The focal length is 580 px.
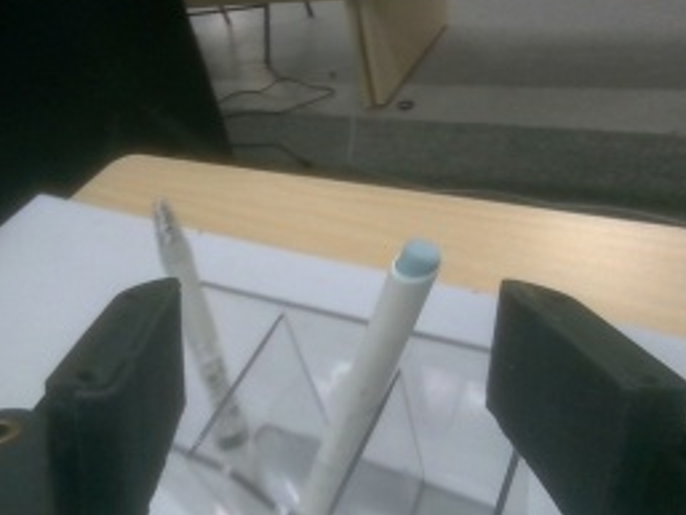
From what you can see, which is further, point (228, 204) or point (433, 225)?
point (228, 204)

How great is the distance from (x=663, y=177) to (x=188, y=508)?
4.628 ft

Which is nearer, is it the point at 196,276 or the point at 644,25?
the point at 196,276

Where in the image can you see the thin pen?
(193, 324)

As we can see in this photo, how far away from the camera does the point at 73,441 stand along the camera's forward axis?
64 mm

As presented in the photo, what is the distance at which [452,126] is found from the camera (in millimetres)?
1684

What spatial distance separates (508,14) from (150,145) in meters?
1.370

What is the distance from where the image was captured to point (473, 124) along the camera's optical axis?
5.498ft

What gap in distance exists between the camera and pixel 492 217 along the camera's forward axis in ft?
1.298

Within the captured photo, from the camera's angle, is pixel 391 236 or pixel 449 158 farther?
pixel 449 158

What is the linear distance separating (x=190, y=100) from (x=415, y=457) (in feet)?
4.321

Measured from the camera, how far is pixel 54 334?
36.1 centimetres

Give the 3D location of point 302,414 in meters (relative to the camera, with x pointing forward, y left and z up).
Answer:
(0.221, 0.016, -0.061)

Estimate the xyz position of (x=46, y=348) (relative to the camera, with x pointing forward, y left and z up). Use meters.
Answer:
(0.354, 0.191, -0.058)

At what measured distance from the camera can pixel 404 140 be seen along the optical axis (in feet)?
5.546

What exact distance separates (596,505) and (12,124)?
136.6 centimetres

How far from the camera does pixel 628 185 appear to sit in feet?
4.519

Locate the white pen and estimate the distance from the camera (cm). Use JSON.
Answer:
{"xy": [375, 366], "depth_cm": 17.8}

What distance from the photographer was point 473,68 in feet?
6.225
